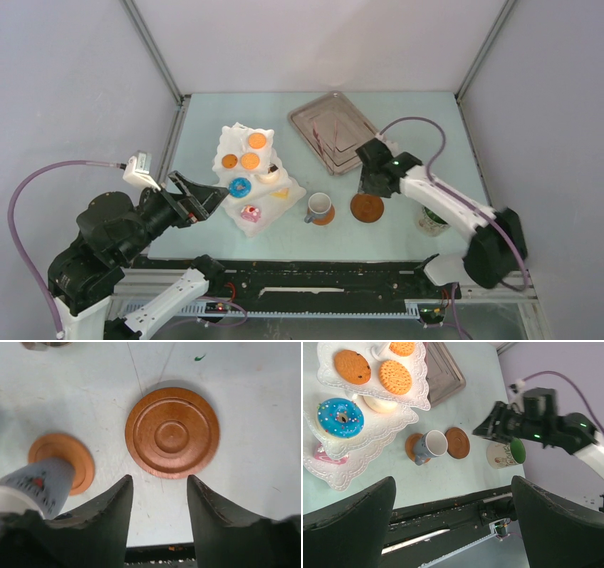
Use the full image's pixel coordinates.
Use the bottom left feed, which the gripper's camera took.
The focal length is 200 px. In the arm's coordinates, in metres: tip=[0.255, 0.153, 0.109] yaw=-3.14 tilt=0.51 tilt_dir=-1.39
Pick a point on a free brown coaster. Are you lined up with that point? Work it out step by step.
Free brown coaster: at (172, 432)
Going straight down, the gripper lands at: (168, 439)
Offset right in the image: about 0.004 m
Offset up in the image: about 0.009 m
Image right, in the arm's axes = (cos(yaw), sin(yaw)) = (cos(-3.14), sin(-3.14)) = (-1.000, -0.002)
Image up, in the arm's axes = (-sin(yaw), cos(yaw)) = (0.002, -1.000)
Move = offset right * image right + offset up * image up = 0.004 * (-1.000, -0.002) + 0.009 * (0.002, -1.000) = (-0.004, -0.009) m
Goal = tip + move = (0.255, 0.153) + (-0.004, -0.009) = (0.251, 0.144) m
Distance to move = sqrt((-0.004)^2 + (-0.009)^2) = 0.010 m
Lined up (within 0.02 m)? 0.010 < 0.02, so yes
